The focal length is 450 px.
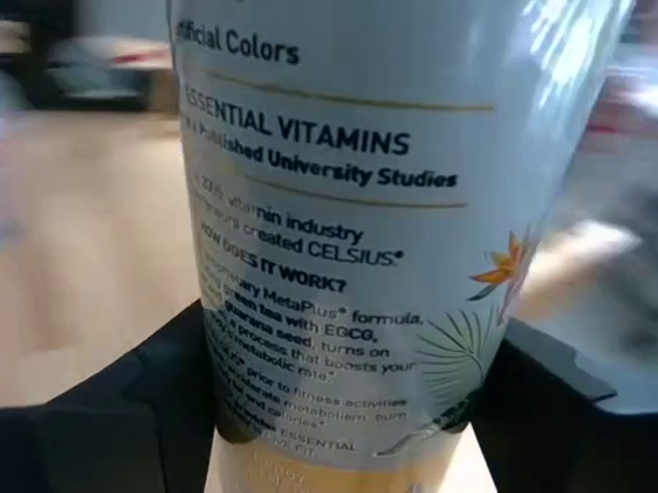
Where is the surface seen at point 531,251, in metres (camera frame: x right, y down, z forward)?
(0.030, 0.001, 0.068)

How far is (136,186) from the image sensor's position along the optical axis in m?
0.43

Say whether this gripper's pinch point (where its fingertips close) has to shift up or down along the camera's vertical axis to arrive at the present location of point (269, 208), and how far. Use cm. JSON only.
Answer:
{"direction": "up", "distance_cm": 2.3}

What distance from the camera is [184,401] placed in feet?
0.24

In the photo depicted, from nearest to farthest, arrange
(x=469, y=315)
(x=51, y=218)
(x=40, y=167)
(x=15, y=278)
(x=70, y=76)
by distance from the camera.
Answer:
(x=469, y=315)
(x=15, y=278)
(x=51, y=218)
(x=40, y=167)
(x=70, y=76)

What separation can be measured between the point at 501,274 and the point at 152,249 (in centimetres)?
36.4

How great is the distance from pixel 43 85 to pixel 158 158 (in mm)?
135

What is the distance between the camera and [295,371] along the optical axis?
0.228 feet

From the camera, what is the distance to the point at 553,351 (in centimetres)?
7.8

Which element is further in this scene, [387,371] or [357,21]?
[387,371]

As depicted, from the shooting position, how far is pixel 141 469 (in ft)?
0.20

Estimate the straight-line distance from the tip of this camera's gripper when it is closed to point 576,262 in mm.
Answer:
282

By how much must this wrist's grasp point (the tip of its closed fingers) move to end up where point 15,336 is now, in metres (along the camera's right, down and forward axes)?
(-0.214, 0.042, 0.176)

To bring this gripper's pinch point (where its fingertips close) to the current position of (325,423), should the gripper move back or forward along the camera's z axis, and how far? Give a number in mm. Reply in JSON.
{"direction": "back", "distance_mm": 36}

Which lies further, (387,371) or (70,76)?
(70,76)

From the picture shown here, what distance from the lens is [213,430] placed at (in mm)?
89

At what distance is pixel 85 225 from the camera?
37.1 cm

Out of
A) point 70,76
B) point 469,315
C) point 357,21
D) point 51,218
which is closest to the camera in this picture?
point 357,21

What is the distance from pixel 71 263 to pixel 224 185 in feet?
1.10

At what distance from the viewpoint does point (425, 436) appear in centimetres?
7.9

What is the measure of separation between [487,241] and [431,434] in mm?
39

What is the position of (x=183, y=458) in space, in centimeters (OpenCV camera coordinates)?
(-2.5, 3.6, 7.4)

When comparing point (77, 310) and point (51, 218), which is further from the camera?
point (51, 218)

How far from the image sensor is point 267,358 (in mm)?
70

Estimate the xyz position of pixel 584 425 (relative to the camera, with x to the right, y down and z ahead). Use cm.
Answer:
(3.6, 2.5, 6.4)

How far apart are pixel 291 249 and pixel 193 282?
0.34 meters

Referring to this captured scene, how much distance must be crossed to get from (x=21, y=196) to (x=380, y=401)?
0.40 m
